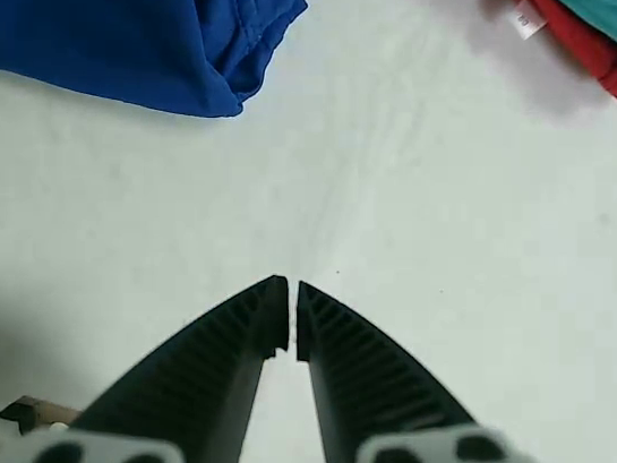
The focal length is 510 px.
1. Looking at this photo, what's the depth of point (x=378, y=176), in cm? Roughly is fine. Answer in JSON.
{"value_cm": 24}
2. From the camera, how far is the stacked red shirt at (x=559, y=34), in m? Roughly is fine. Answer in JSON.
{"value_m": 0.22}
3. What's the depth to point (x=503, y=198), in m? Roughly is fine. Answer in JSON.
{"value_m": 0.25}
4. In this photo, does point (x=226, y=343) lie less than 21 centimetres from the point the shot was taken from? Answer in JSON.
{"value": true}
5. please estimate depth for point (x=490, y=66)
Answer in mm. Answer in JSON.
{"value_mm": 237}
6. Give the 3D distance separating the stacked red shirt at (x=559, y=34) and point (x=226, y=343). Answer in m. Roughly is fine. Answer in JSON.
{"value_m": 0.20}
